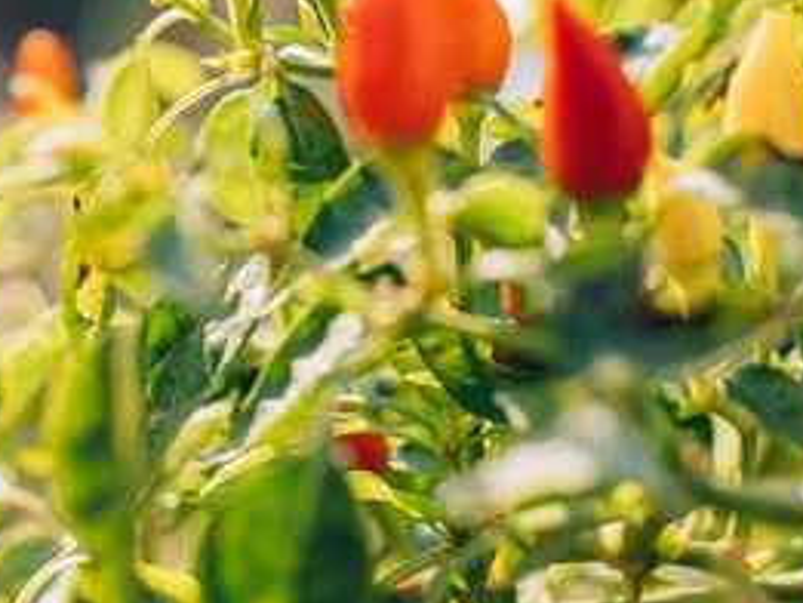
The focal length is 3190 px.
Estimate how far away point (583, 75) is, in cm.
38.4
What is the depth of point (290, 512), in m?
0.37
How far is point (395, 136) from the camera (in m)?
0.39
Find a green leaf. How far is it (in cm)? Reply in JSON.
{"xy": [103, 472], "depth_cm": 38.2}
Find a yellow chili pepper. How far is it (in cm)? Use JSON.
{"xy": [773, 93], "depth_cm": 40.9}
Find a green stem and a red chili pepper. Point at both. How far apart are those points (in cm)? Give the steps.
Green stem: pixel (416, 210), depth ≈ 39.2 cm
Red chili pepper: pixel (398, 32), depth ≈ 38.5 cm
Difference across the image ≈ 2.2 cm
Depth difference = 39.2 − 38.5 = 0.7 cm
Total distance = √(difference across the image² + depth difference²) = √(2.2² + 0.7²) = 2.3 cm
